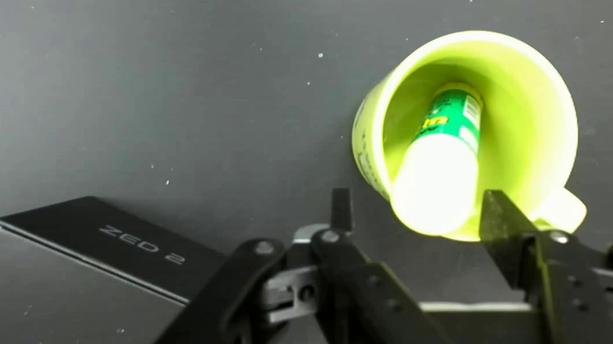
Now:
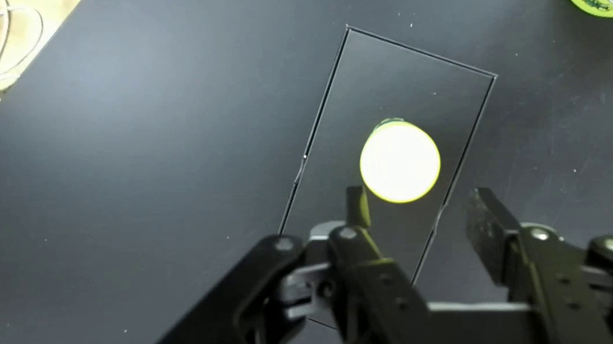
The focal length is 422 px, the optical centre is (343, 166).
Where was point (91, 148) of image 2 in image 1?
out of view
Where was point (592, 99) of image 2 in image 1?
hidden
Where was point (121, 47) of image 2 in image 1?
out of view
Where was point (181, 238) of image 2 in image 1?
out of view
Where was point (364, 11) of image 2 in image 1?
[104, 157]
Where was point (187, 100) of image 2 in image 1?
out of view
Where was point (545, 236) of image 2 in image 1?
on the gripper
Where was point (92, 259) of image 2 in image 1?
out of view
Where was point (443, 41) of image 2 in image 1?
[208, 208]
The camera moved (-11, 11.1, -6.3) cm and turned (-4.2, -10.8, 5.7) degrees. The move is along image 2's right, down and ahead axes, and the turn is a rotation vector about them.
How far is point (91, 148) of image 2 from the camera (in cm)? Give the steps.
Match in image 1: out of view, so can't triangulate
Depth by eye ≈ 37.7 cm
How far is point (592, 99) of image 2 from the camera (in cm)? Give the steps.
Match in image 1: hidden, so can't triangulate
Depth by eye ≈ 33.2 cm
